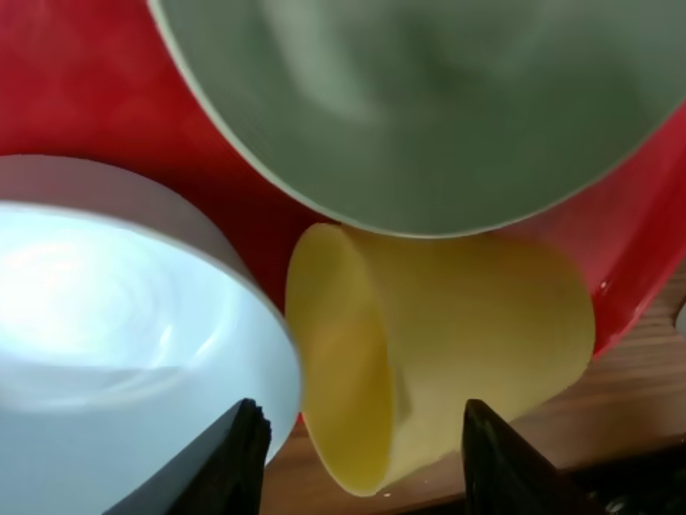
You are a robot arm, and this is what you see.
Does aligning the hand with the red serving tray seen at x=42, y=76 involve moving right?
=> no
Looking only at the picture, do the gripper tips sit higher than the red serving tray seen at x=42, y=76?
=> no
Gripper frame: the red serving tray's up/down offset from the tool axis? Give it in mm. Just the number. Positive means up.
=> 64
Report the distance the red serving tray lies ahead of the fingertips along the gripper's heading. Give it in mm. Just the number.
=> 41
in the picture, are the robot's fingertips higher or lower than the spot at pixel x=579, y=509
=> higher
